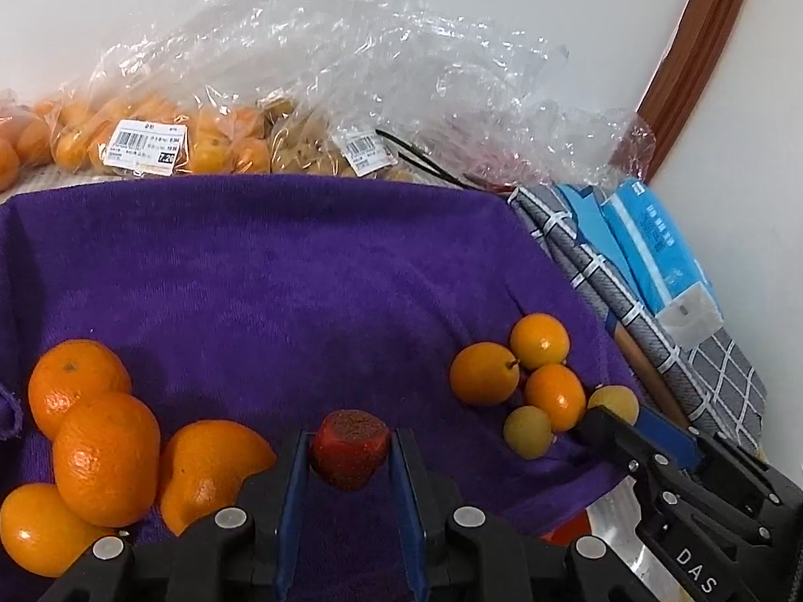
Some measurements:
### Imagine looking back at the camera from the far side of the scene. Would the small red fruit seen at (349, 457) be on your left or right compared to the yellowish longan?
right

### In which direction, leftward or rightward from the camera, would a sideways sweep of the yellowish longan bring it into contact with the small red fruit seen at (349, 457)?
leftward

